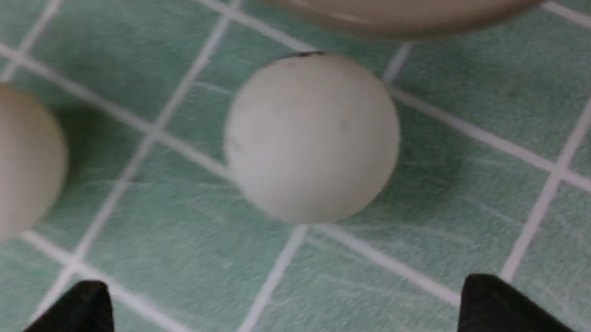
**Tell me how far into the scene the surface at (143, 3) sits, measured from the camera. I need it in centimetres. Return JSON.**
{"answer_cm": 19.8}

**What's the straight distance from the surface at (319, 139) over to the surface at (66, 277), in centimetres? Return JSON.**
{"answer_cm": 8.0}

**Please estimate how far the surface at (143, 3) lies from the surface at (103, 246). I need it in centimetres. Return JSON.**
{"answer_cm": 7.0}

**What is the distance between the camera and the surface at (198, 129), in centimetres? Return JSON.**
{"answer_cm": 18.7}

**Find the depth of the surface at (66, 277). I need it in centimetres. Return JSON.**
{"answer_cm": 17.9}

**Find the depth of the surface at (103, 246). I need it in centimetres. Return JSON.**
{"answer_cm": 18.0}

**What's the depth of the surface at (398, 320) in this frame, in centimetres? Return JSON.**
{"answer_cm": 17.0}

